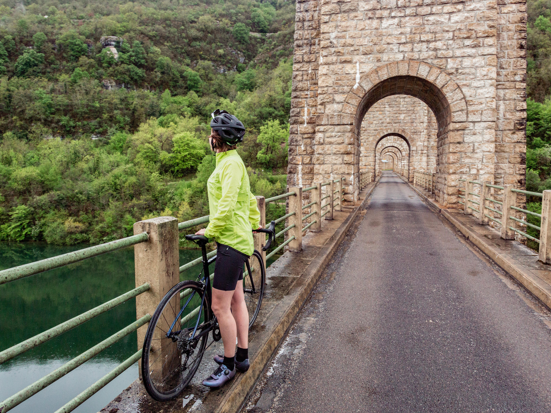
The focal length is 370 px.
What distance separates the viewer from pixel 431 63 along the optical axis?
1108cm

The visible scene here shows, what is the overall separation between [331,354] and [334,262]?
3040mm

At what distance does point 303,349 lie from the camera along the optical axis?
3.16m

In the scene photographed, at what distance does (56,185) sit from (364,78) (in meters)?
45.5

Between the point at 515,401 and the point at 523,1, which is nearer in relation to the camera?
the point at 515,401

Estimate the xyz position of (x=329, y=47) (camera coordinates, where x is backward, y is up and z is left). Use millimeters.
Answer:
(-11949, 5144, -1764)

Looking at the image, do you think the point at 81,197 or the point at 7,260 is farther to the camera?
the point at 81,197

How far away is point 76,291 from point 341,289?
28024 mm

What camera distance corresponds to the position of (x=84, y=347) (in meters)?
20.8

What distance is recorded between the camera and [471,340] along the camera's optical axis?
328cm

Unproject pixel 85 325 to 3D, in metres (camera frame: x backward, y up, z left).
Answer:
(-23.52, -7.49, 11.94)

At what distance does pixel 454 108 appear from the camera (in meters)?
10.9

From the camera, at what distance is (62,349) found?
2121 centimetres

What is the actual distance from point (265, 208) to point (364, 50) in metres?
9.63

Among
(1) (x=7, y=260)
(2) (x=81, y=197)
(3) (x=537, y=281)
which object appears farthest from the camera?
(2) (x=81, y=197)

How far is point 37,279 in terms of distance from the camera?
29.9 metres

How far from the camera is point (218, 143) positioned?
2273 mm

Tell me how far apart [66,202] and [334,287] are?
4614 cm

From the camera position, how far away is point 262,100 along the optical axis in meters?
60.4

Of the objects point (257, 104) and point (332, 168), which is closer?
point (332, 168)

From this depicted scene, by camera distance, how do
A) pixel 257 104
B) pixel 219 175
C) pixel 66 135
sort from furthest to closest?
pixel 66 135
pixel 257 104
pixel 219 175

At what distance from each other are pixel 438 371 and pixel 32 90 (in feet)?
310

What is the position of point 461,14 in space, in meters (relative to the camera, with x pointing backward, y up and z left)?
(-10.68, 5.61, -5.43)
